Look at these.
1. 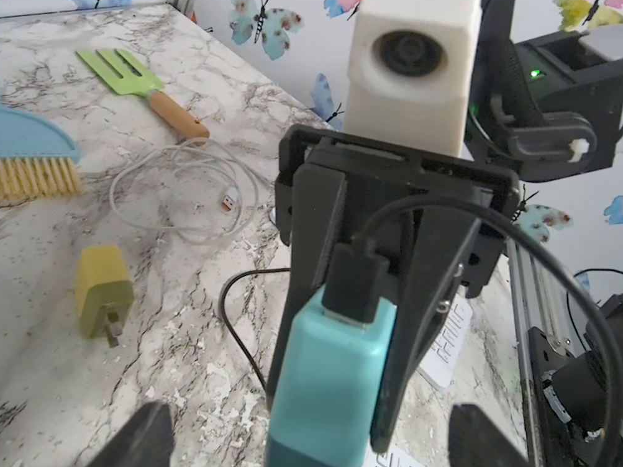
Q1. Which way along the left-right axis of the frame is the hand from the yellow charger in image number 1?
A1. right

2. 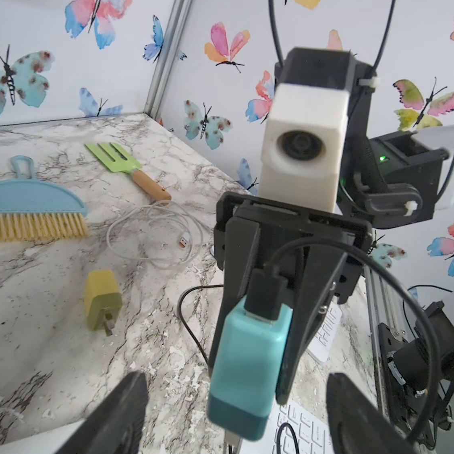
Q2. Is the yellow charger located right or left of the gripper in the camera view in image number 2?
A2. left

